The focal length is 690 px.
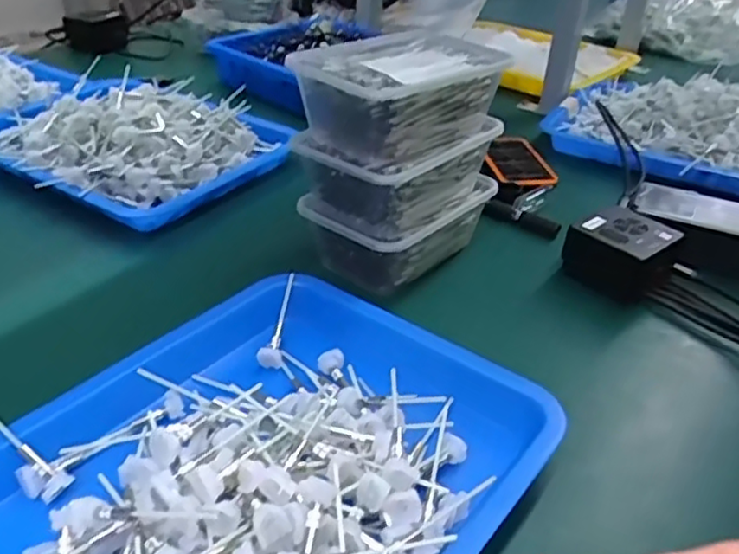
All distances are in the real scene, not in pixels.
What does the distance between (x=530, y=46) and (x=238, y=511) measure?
3.771ft

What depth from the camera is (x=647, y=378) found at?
1.786 feet

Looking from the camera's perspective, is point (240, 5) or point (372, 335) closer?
point (372, 335)

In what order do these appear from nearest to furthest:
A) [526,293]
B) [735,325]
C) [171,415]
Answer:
[171,415], [735,325], [526,293]

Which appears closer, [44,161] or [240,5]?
[44,161]

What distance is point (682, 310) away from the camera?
1.953 feet

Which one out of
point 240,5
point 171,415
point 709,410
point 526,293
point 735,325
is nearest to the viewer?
point 171,415

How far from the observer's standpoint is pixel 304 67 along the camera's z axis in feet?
1.691

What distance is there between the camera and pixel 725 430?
49.4 centimetres

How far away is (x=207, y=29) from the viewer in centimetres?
107.7

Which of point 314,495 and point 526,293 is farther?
point 526,293

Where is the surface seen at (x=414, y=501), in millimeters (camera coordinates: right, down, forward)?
(24, 118, 361)

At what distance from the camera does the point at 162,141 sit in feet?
2.292

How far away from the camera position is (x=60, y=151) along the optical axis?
0.695 metres

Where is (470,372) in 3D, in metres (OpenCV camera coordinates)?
(0.070, 0.066, 0.475)

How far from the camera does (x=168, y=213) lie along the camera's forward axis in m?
0.662

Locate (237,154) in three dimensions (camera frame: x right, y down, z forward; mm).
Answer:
(-142, -132, 738)

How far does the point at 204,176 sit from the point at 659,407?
1.538ft

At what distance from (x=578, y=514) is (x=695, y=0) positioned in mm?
1926

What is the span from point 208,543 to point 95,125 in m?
0.506

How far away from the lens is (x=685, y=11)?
186.7cm

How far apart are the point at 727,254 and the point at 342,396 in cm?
43.6

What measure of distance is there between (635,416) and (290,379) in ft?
0.841
